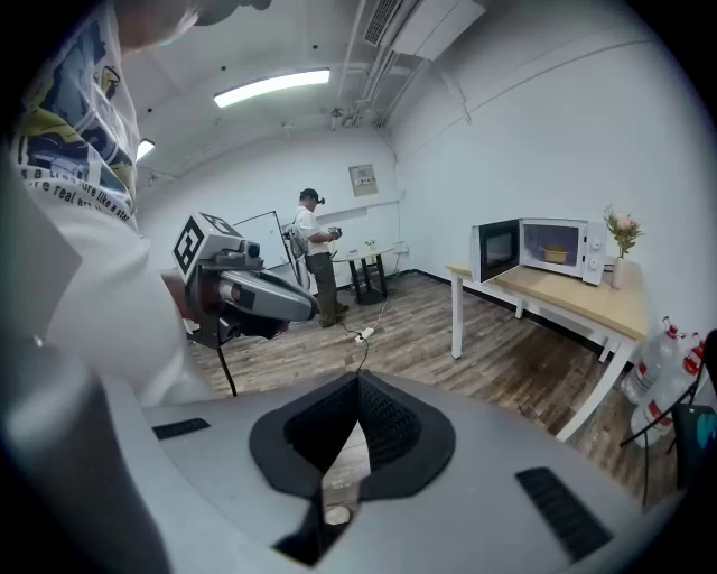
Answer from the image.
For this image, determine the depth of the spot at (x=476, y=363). 102cm.
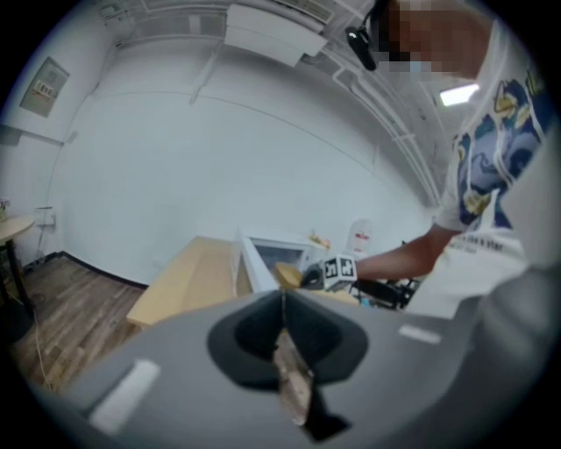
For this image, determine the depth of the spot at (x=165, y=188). 94cm.
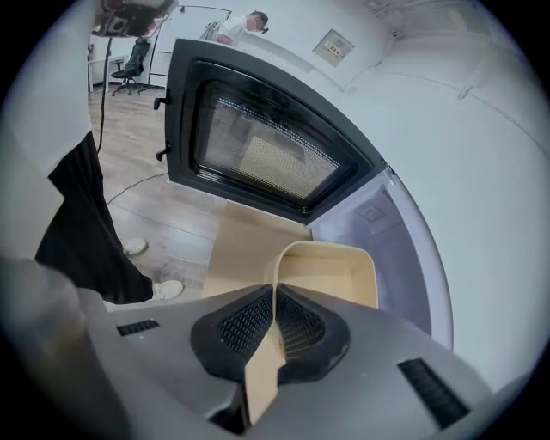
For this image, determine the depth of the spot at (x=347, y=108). 12cm.
